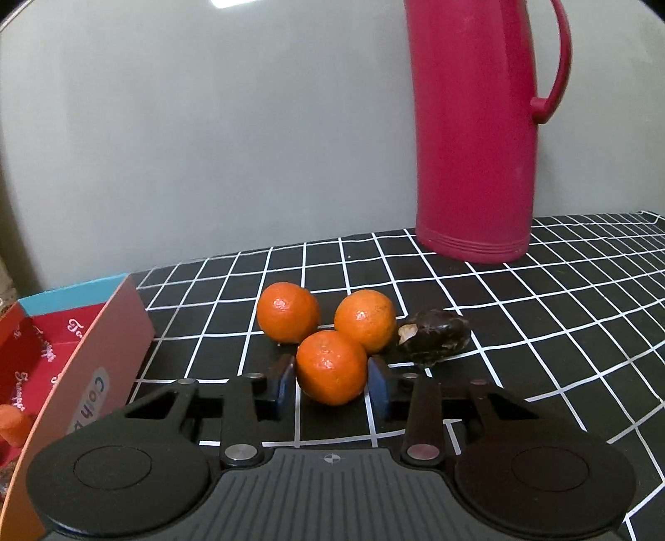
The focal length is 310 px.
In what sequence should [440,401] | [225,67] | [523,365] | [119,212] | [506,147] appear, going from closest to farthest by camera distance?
[440,401] < [523,365] < [506,147] < [225,67] < [119,212]

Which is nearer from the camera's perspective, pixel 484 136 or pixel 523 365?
pixel 523 365

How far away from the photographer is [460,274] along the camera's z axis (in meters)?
0.264

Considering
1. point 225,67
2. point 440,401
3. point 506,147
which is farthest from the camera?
point 225,67

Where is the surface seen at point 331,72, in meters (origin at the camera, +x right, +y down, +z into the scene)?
(0.000, -0.245, 0.293)

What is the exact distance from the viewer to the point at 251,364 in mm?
197

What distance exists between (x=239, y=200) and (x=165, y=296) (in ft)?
0.494

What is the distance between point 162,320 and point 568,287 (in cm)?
37.3

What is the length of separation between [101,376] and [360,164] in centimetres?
33.6

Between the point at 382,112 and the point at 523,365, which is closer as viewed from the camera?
the point at 523,365

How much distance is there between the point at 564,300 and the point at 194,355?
302 millimetres

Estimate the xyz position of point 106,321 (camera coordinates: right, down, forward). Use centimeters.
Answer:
(-14.7, 2.2, 16.2)

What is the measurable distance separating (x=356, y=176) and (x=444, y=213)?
12.7 cm

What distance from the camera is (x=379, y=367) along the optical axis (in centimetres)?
12.0

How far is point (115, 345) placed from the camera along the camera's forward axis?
0.168 metres

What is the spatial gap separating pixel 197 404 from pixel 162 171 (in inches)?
13.96

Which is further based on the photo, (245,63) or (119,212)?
(119,212)

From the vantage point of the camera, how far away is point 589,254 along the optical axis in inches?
10.50

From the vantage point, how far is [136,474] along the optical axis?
0.046 metres

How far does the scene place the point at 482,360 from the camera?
0.579 feet

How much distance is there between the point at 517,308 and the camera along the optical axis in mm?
213

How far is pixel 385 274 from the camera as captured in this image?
279 millimetres

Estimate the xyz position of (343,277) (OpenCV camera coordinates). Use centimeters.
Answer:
(1.1, -0.9, 28.1)
